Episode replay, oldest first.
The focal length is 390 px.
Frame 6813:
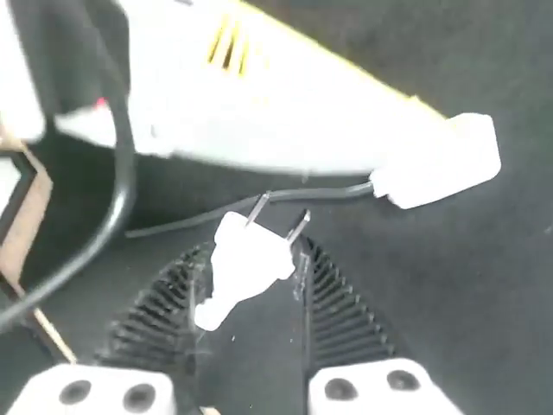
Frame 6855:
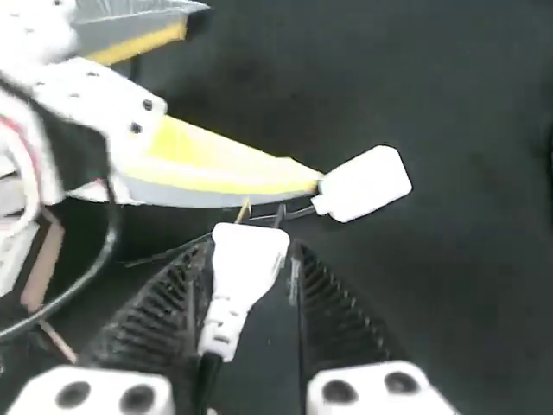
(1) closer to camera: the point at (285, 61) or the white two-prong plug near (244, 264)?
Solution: The white two-prong plug near (244, 264).
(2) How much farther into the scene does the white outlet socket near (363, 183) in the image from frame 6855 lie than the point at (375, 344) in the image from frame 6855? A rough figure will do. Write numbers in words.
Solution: One hundred forty-five millimetres.
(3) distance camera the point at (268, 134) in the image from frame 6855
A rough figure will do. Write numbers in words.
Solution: Two hundred forty-five millimetres.
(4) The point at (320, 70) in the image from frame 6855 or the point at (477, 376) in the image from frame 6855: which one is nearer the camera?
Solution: The point at (320, 70) in the image from frame 6855.
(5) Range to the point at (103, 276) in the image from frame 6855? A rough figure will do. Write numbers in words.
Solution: Two hundred fifty-eight millimetres.
